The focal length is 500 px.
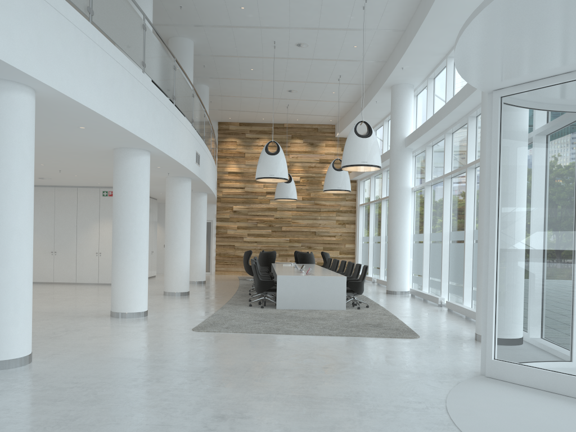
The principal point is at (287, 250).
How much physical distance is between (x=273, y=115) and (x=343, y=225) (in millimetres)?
5638

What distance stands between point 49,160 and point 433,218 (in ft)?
31.4

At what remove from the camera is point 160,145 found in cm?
920

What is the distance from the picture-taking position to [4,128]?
5.31 m

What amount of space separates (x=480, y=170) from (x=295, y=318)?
13.6ft

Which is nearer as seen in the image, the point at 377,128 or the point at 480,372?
the point at 480,372

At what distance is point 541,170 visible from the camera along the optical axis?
5.04 m

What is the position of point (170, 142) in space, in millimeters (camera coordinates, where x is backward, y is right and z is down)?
(-9863, -2330, -2146)

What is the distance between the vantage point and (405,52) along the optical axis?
1219 cm

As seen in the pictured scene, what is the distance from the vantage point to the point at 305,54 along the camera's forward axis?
13.9 metres

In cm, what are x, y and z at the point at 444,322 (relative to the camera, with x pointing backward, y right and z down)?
(-937, 293, 135)

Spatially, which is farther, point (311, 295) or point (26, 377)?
point (311, 295)

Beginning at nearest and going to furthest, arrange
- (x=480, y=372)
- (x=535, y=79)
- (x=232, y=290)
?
(x=535, y=79) → (x=480, y=372) → (x=232, y=290)

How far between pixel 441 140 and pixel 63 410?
451 inches

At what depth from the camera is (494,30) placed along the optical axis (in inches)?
154

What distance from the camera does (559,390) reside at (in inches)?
191

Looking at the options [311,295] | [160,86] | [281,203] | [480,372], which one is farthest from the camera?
[281,203]

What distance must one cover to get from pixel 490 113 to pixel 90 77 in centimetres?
490

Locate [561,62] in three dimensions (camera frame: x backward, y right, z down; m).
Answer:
(-4.55, 2.49, -1.72)

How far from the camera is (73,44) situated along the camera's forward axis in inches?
236

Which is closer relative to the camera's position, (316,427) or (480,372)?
(316,427)

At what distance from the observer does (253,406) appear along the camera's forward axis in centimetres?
432

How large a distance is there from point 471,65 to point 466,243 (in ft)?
21.5
